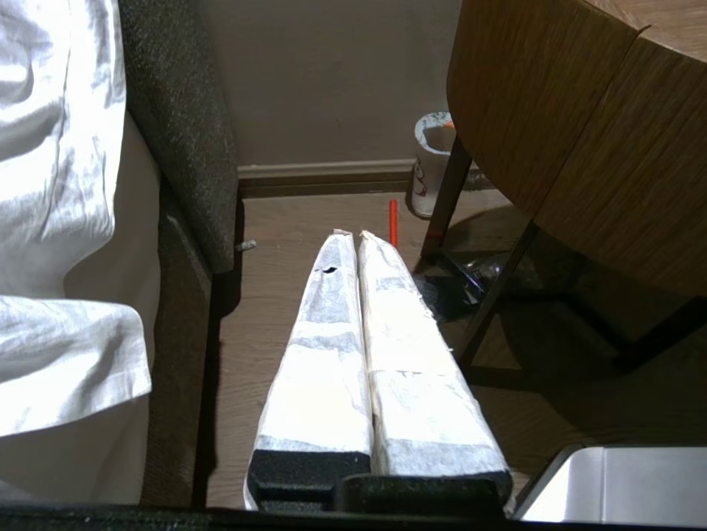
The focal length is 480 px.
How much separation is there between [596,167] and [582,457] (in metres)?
0.31

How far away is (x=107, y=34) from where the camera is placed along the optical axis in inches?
11.99

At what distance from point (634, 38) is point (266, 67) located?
1.948ft

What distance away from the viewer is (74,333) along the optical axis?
230 millimetres

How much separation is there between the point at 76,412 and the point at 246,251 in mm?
727

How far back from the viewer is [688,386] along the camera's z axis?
0.79m

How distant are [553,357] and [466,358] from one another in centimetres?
14.6

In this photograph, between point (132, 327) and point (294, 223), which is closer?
point (132, 327)

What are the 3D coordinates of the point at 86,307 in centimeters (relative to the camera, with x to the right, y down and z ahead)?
(-14.2, 2.2, 24.1)

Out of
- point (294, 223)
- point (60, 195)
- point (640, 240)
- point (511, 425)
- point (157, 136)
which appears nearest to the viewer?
point (60, 195)

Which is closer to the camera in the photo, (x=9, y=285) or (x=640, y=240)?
(x=9, y=285)

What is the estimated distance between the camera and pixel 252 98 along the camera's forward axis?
0.80 metres

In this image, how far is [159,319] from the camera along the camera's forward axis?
487 mm

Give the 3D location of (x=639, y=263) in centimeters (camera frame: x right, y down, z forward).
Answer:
(20.2, -0.1, 35.9)

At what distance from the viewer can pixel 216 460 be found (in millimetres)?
718

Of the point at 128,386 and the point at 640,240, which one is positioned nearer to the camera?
the point at 128,386

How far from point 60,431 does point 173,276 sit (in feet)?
0.91

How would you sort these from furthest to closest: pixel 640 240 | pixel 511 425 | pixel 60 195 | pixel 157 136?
1. pixel 511 425
2. pixel 157 136
3. pixel 640 240
4. pixel 60 195

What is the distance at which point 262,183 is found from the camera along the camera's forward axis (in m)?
0.98

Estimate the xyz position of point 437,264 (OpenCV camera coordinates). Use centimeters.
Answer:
(15.5, -0.1, 92.4)

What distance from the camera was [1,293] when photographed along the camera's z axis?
22.4 centimetres

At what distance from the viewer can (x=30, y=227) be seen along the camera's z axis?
0.24m

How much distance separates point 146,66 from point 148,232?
0.16 metres
